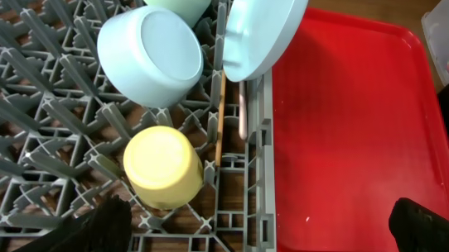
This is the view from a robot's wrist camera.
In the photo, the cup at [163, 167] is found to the left of the gripper.
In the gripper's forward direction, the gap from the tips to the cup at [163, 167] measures 11.4 cm.
